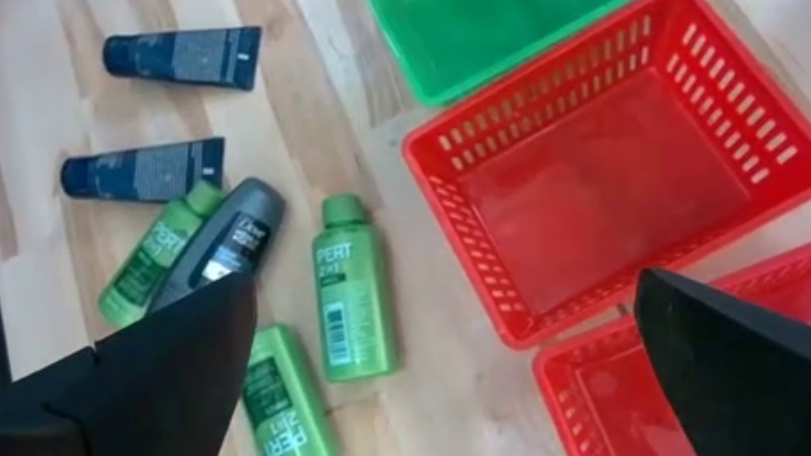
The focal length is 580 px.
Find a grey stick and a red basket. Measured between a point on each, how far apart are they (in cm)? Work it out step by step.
Grey stick: pixel (227, 234), depth ≈ 32.0 cm
Red basket: pixel (622, 173), depth ≈ 30.3 cm
Offset across the image ≈ 21.4 cm
Depth offset = 32.0 − 30.3 = 1.7 cm
Distance = √(offset across the image² + depth offset²) = √(21.4² + 1.7²) = 21.5 cm
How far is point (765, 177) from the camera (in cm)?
26.8
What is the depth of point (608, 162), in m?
0.306
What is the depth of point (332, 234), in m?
0.313
